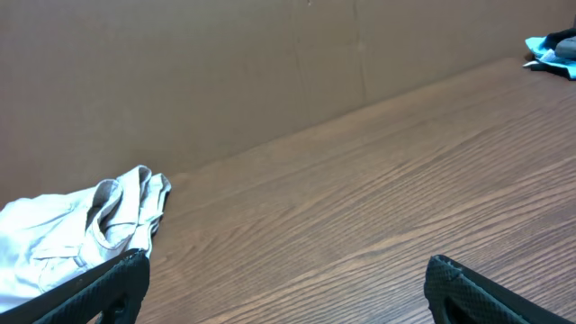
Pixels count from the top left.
- Camera-to-pixel (239, 108) range? Reply in plain English.
- The camera sees pixel (239, 108) at a depth of 23.2 inches.
- Camera-to-pixel (30, 124) range? Reply in plain English.
- The camera sees pixel (30, 124) at a depth of 19.1 inches.
- Camera-to-pixel (360, 102) range? Reply in plain English.
- The camera sees pixel (360, 102) at a depth of 26.6 inches.
- Camera-to-pixel (197, 180) range? Reply in plain English.
- The camera sees pixel (197, 180) at a depth of 22.1 inches.
- Camera-to-pixel (514, 239) range? Reply in plain English.
- The camera sees pixel (514, 239) at a depth of 11.2 inches.
